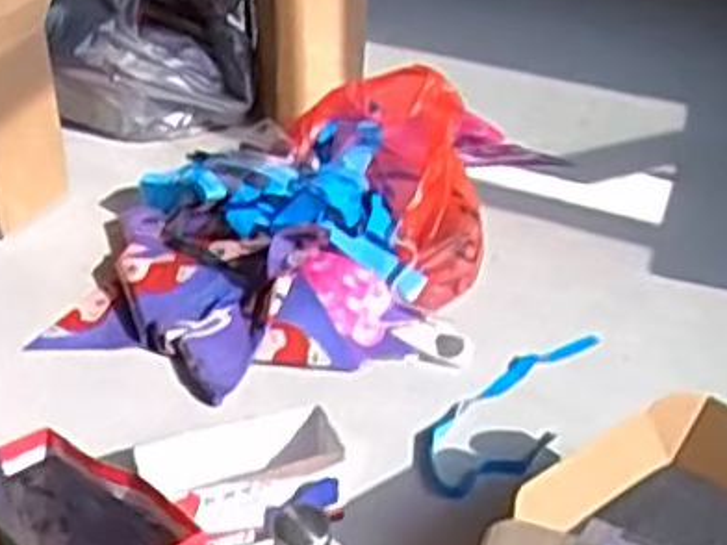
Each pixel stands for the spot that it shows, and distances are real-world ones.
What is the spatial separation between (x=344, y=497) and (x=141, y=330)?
37.4 cm

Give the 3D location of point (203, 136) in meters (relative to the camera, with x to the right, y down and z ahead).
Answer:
(-0.276, -0.235, 1.872)

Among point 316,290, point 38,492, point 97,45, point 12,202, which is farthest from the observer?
point 97,45

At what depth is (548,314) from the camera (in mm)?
1516

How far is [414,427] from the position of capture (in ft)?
4.387

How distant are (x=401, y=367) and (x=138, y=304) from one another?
36.1cm

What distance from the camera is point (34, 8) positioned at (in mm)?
1513

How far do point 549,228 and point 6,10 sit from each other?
856 mm

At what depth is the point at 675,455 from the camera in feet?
3.887

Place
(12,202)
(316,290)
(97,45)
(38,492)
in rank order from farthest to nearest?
(97,45)
(12,202)
(316,290)
(38,492)

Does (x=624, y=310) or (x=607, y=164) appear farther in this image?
(x=607, y=164)

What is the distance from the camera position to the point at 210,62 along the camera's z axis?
194.3 cm

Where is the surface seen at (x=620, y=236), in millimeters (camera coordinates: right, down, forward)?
(374, -56, 1697)

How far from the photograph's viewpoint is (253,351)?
1.402 metres

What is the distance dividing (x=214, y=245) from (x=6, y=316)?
31.2cm

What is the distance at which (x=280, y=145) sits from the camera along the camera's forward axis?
1.640 metres

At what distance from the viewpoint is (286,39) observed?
1.859 m

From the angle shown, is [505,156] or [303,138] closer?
[303,138]

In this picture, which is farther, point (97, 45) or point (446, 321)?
point (97, 45)

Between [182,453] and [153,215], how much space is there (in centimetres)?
56.3

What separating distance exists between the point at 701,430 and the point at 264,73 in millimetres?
1021

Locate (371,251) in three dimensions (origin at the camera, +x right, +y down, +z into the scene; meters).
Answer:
(0.010, -0.029, 1.475)

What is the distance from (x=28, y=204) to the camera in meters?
1.616
